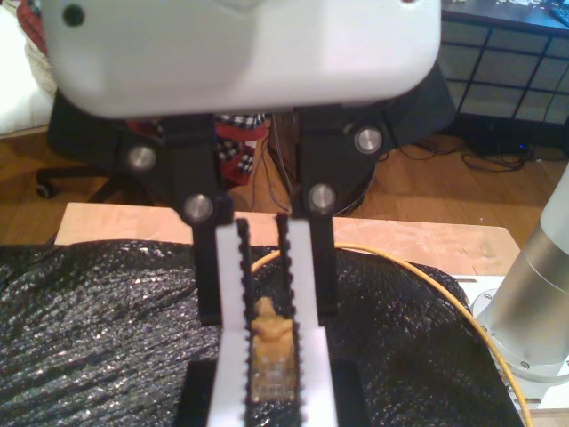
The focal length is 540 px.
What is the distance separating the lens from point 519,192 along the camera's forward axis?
2272mm

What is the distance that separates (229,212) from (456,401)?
36.9 centimetres

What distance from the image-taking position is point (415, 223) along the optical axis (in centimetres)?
74.4

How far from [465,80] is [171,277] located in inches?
87.91

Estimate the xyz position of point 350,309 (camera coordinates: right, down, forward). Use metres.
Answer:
(0.059, 0.083, 0.493)

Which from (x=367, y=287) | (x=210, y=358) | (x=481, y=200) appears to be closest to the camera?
(x=210, y=358)

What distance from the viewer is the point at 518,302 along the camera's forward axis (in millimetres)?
547

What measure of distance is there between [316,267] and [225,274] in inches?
0.89

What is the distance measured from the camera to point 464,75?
94.82 inches

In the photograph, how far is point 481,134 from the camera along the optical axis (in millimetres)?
2593

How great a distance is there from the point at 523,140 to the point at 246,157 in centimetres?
177.7

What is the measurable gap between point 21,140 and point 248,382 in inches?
83.01

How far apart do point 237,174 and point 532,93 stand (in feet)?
5.60

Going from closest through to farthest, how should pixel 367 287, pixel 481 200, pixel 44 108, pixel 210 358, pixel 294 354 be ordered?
pixel 294 354
pixel 210 358
pixel 367 287
pixel 44 108
pixel 481 200

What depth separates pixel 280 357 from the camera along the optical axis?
124 millimetres

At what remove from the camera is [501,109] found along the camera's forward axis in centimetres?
251.4

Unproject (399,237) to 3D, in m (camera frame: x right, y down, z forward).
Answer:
(0.151, 0.027, 0.716)

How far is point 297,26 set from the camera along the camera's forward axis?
0.10 m

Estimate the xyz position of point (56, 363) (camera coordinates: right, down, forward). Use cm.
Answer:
(-17.2, 10.9, 41.1)

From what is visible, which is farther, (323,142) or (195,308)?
(195,308)

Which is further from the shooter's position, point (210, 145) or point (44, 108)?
point (44, 108)

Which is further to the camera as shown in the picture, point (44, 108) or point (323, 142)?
point (44, 108)

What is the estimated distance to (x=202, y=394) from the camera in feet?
0.38
